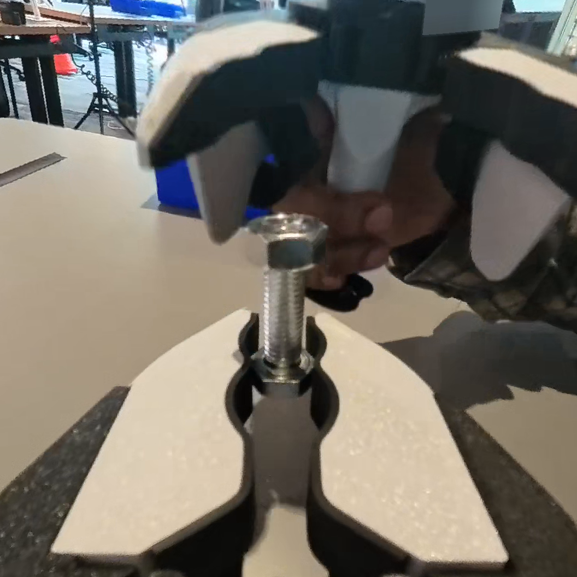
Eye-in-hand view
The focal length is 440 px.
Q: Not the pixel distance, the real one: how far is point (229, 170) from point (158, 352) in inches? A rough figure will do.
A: 7
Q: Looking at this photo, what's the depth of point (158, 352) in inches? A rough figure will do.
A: 11
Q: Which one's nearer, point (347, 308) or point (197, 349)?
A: point (197, 349)
